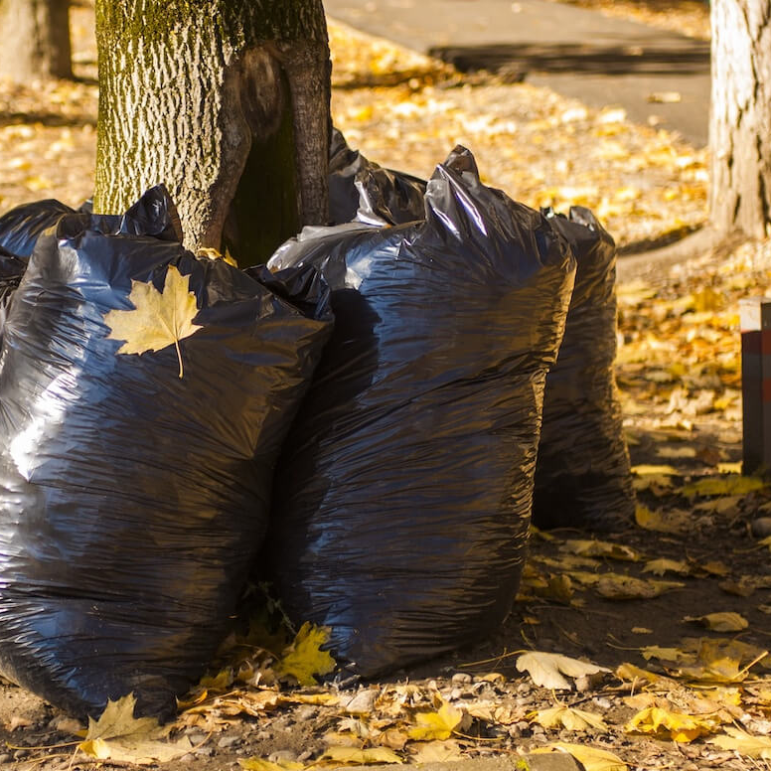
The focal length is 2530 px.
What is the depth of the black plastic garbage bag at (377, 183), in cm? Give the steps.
Opposite edges: (328, 182), (427, 182)
Real size ~ 25.9 cm
Apparent size = 427 - 328 = 99 px
Depth = focal length * real size / apparent size = 2530 * 25.9 / 99 = 661.9 cm
